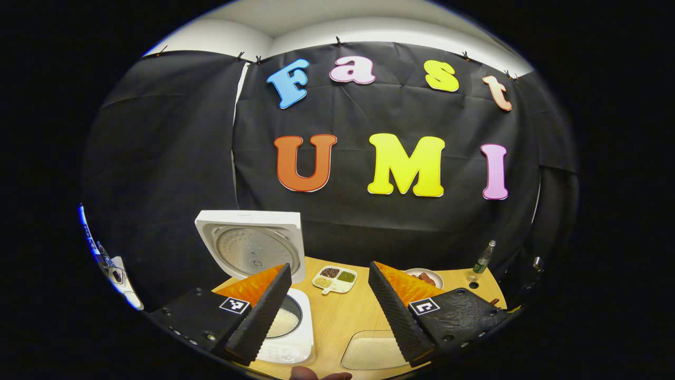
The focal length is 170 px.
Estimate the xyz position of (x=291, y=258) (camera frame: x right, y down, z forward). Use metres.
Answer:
(-0.093, 0.153, 0.312)

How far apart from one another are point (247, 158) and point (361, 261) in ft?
2.64

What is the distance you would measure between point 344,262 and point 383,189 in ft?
1.41

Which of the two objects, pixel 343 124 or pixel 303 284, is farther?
pixel 343 124

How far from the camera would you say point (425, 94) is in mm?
530

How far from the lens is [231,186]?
76.0 centimetres

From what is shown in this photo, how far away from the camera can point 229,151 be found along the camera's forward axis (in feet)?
2.36

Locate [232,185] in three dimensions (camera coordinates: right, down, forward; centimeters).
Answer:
(-54.8, -4.2, 76.2)

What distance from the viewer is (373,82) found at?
58.5 cm

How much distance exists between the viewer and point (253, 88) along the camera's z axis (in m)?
0.69

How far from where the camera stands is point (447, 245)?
0.62m

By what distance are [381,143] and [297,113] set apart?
1.352 feet

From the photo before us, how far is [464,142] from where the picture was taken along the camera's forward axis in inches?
21.02

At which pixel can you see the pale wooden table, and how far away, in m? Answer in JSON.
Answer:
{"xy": [343, 316], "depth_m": 0.367}

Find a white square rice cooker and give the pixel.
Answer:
(275,316)

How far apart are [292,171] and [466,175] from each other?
772 mm

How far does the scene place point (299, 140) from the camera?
71.0cm

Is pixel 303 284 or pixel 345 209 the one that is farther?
pixel 345 209
